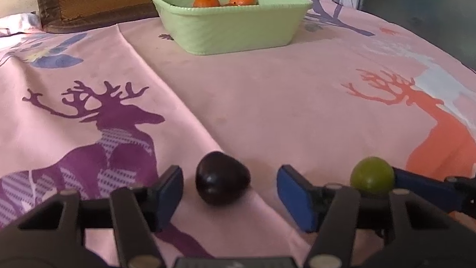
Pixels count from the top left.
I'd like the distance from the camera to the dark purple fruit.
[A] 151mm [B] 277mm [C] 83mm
A
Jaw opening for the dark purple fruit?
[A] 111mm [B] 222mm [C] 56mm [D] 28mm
D
